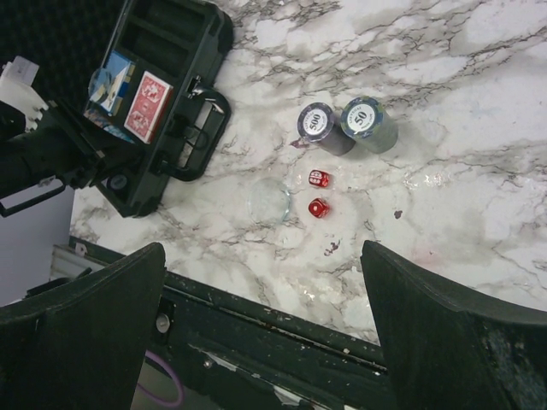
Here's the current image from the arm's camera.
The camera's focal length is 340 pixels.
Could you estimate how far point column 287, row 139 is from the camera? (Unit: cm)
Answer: 42.6
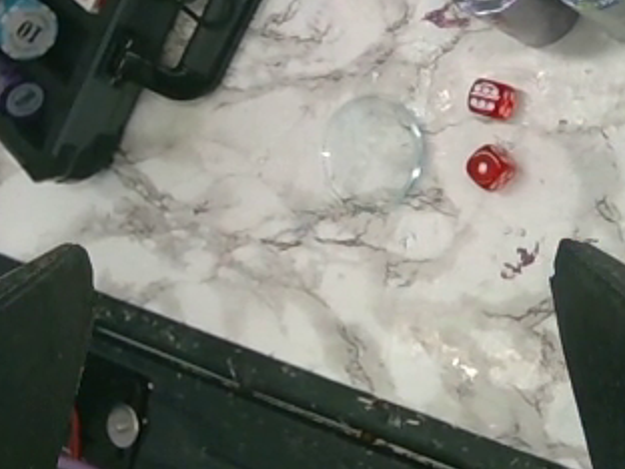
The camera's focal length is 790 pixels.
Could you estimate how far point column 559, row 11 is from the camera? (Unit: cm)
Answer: 34.7
